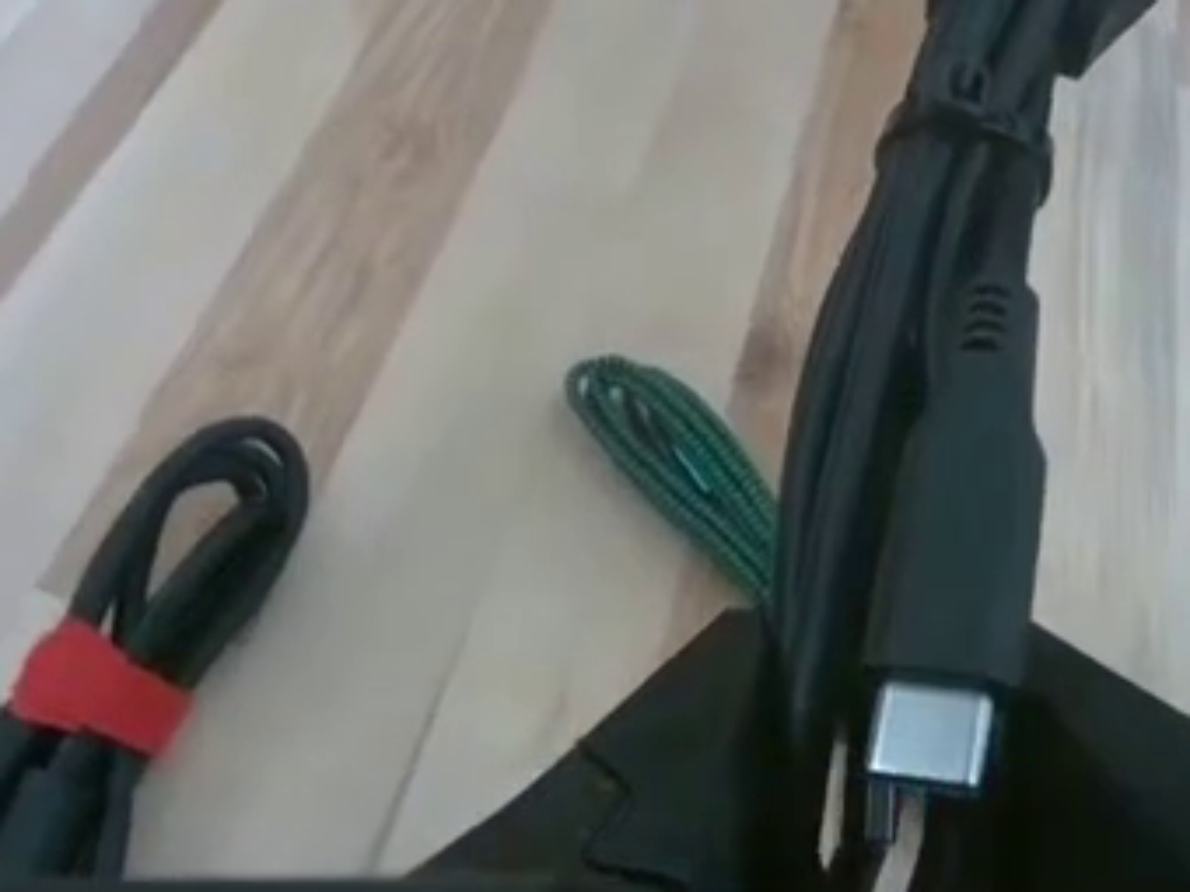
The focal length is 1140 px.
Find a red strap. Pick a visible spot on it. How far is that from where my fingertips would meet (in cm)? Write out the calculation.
Where the fingertips would meet: pixel (869, 650), depth: about 10.9 cm
Red strap: pixel (82, 690), depth: about 21.2 cm
Forward = object depth - fingertip depth = 21.2 - 10.9 = 10.3 cm
Right of the fingertips: about -13.7 cm
Down from the fingertips: about 2.5 cm
Straight-line distance = sqrt(forward^2 + right^2 + down^2) = sqrt(10.3^2 + (-13.7)^2 + 2.5^2) = 17.3 cm
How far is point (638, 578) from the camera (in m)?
0.276
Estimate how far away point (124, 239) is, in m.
0.291
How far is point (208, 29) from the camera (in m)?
0.333
